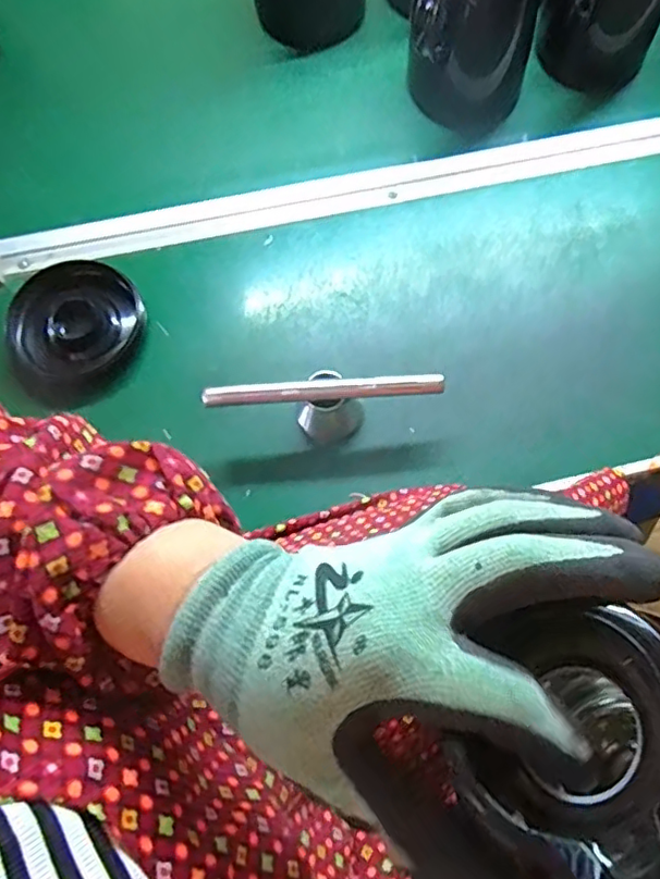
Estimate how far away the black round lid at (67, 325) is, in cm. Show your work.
Opposite edges: (75, 260), (75, 406)
True size ~ 13.6 cm
Size in the image = 406 - 260 = 146 px
Focal length ~ 630 px
Depth = focal length * true size / size in the image = 630 * 13.6 / 146 = 58.7 cm
